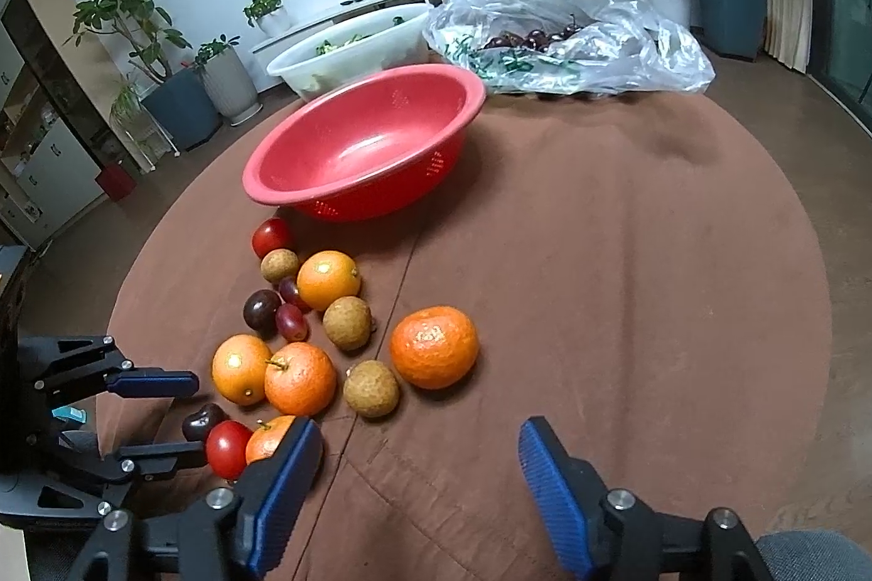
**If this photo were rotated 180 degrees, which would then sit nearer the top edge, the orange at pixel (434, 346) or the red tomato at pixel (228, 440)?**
the red tomato

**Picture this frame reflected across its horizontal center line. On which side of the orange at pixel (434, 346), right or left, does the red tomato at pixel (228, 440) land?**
left

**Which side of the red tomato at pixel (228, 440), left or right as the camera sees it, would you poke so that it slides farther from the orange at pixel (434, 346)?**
right

